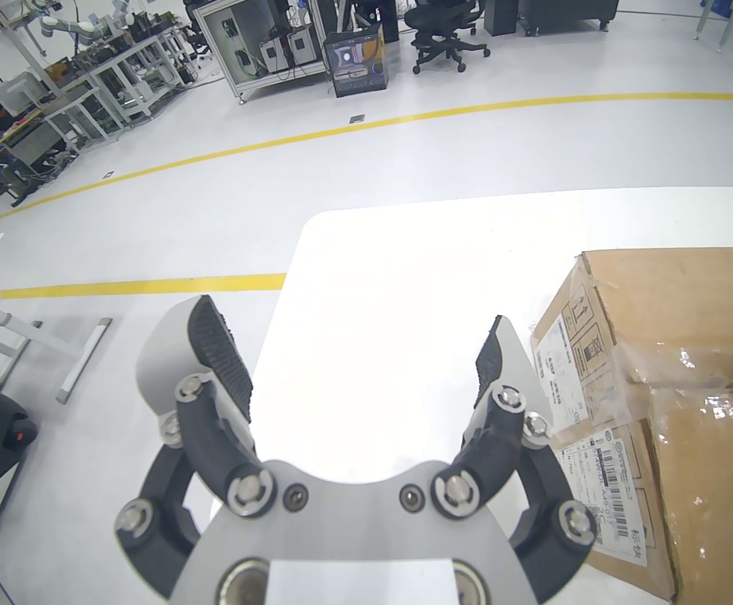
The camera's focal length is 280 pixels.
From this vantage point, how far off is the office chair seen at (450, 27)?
About 223cm.
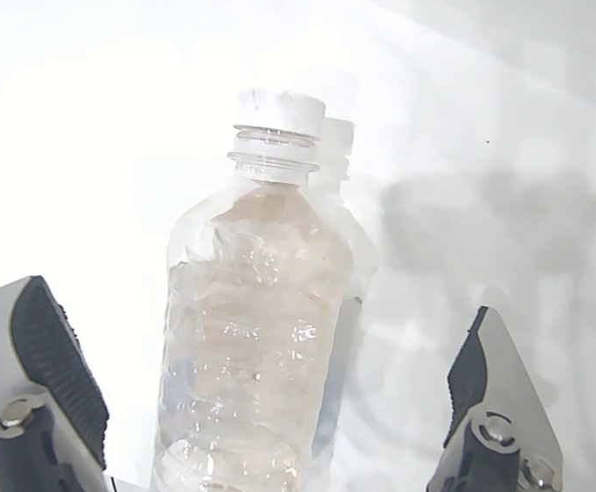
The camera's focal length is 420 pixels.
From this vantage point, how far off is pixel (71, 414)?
About 9cm.
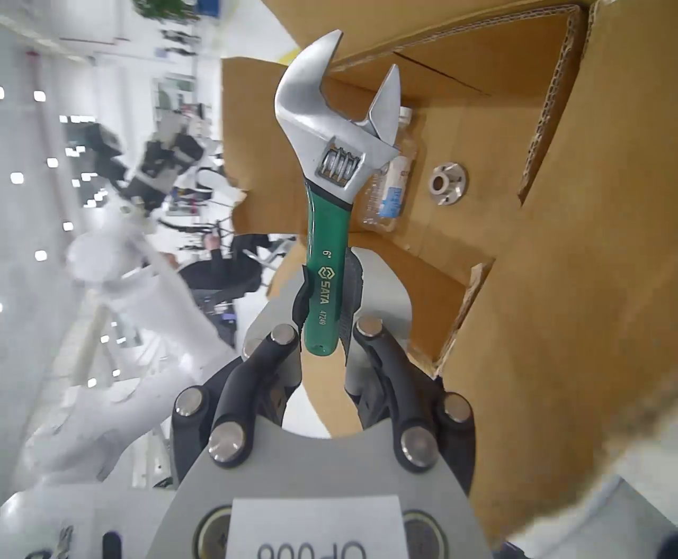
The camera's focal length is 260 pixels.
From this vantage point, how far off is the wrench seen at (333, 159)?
About 10cm.
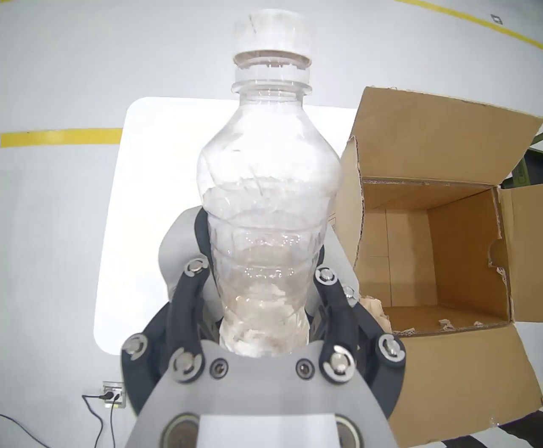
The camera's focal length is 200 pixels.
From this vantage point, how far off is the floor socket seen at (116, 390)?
About 87cm.
